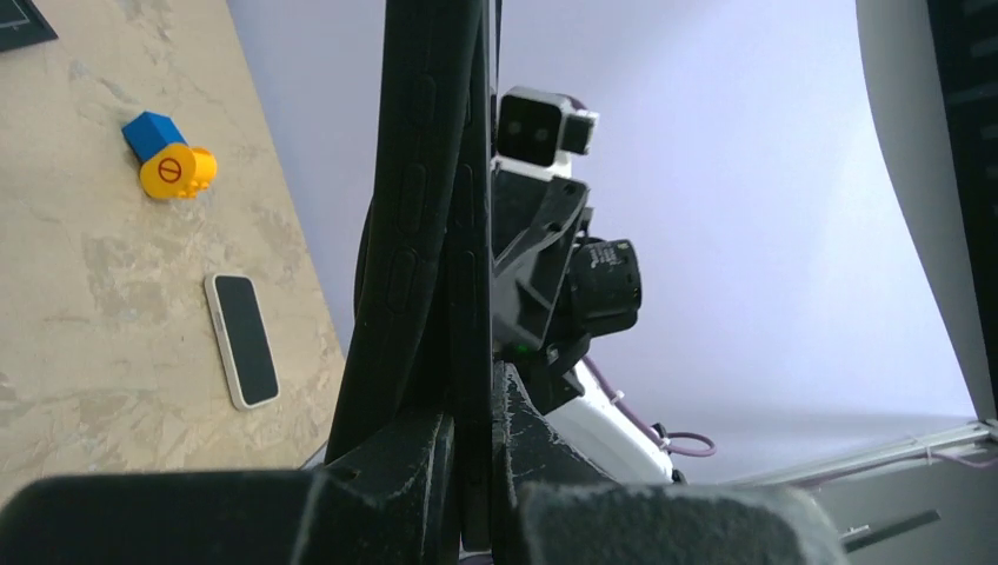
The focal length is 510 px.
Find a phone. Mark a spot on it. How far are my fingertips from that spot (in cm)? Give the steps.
Where the fingertips would meet: pixel (479, 370), depth ~ 14.8 cm
Phone: pixel (237, 318), depth ~ 55.7 cm
Forward = object depth - fingertip depth = 55.7 - 14.8 = 40.9 cm
Right of the fingertips ~ -29.1 cm
Down from the fingertips ~ 1.1 cm
Total distance = sqrt(forward**2 + right**2 + down**2) = sqrt(40.9**2 + (-29.1)**2 + 1.1**2) = 50.2 cm
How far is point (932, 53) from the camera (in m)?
1.771
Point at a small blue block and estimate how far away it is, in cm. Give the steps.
Location: (151, 132)
Edge pixels: (133, 148), (173, 122)
Apparent size = sqrt((173 - 133)**2 + (148 - 122)**2) = 48 px
True size ~ 4.4 cm
Depth = focal length * true size / apparent size = 510 * 4.4 / 48 = 46.8 cm
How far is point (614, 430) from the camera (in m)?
0.468
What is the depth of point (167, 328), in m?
0.469
